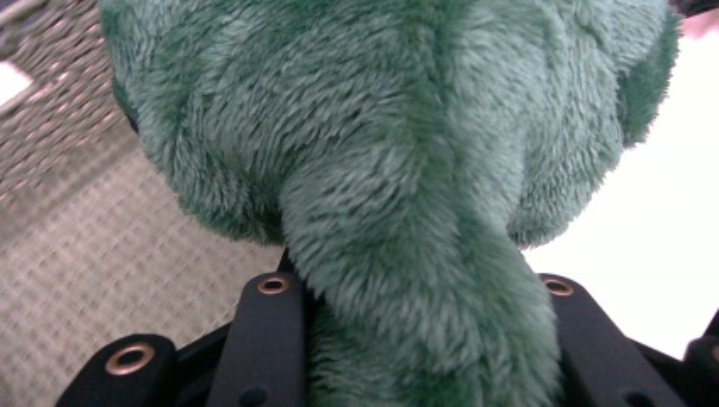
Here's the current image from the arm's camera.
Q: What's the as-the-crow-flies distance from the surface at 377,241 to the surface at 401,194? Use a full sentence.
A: The segment joining the surface at 377,241 and the surface at 401,194 has a length of 10 mm.
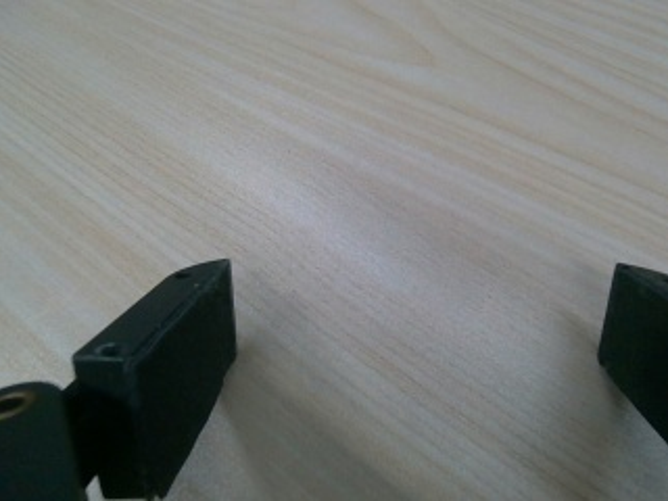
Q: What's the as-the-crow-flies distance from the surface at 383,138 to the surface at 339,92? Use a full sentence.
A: The segment joining the surface at 383,138 and the surface at 339,92 has a length of 23 mm.
